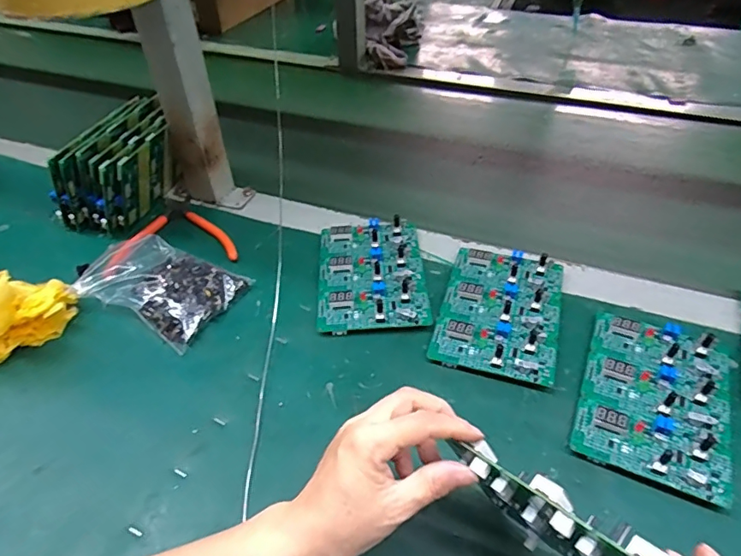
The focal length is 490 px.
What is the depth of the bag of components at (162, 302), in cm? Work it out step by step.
Edges: (72, 286), (251, 280)
Actual span ≈ 17.8 cm
Span in pixels = √((251 − 72)² + (286 − 280)²) = 179 px
Depth = focal length × actual span / span in pixels = 490 × 17.8 / 179 = 48.7 cm
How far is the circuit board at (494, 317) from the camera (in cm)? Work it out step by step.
Edges: (439, 308), (559, 335)
Actual span ≈ 11.5 cm
Span in pixels = √((559 − 439)² + (335 − 308)²) = 123 px
Depth = focal length × actual span / span in pixels = 490 × 11.5 / 123 = 45.8 cm
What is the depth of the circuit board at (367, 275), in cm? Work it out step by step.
Edges: (374, 218), (374, 329)
Actual span ≈ 11.4 cm
Span in pixels = 329 − 218 = 111 px
Depth = focal length × actual span / span in pixels = 490 × 11.4 / 111 = 50.3 cm
